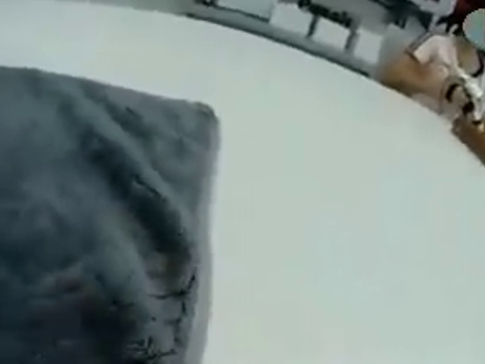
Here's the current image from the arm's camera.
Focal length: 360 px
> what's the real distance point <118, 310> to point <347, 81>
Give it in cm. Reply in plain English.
The actual distance between point <118, 310> and point <347, 81> is close to 87 cm.
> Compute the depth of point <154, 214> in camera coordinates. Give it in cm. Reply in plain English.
From where the picture was taken, point <154, 214> is about 20 cm away.
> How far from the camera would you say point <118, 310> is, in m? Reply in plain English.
Measured from the camera, point <118, 310> is 0.14 m away.
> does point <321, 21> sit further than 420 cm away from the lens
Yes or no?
no
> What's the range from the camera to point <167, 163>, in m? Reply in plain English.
Along the camera's viewing axis, point <167, 163> is 0.25 m out.
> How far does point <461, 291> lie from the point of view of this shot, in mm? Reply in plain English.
From the viewpoint of this photo, point <461, 291> is 261 mm away.
